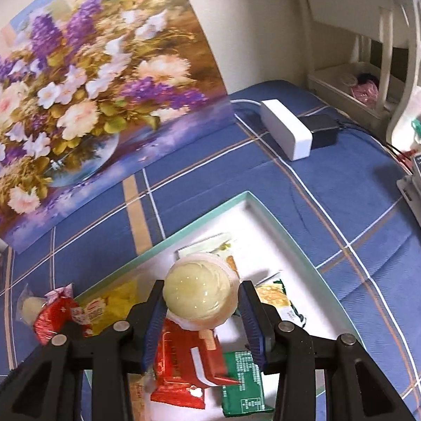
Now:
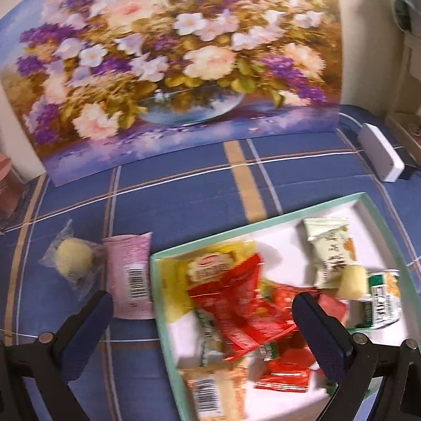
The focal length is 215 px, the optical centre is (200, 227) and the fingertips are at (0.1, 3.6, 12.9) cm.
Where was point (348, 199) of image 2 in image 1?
[231, 203]
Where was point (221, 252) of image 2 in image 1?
[101, 298]
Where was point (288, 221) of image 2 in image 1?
[170, 246]
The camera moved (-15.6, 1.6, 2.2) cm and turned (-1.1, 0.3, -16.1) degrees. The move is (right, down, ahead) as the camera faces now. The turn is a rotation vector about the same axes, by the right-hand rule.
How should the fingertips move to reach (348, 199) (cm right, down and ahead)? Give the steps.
Match in image 1: (231, 203)
Lens distortion: too large to triangulate
Depth by eye ≈ 23.1 cm
Right of the camera ≈ 19.3 cm
Down from the camera ≈ -3.8 cm
From the fingertips = (right, down, depth) − fingertips = (19.3, -3.8, 23.1) − (0.1, 3.6, 12.9) = (19.2, -7.4, 10.2) cm
Between the fingers? no
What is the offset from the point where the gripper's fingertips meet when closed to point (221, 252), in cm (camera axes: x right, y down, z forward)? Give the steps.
Match in image 1: (101, 298)
Lens distortion: too large to triangulate
Depth by eye ≈ 20.4 cm
Right of the camera = (x − centre x) × depth / focal length = (221 − 200) × 20.4 / 215 = 2.0 cm
Down from the camera = (y − centre y) × depth / focal length = (252 − 227) × 20.4 / 215 = 2.4 cm
From the fingertips = (right, down, depth) − fingertips = (2.0, 2.4, 20.4) − (0.1, 3.6, 12.9) = (1.9, -1.2, 7.5) cm
Between the fingers? no
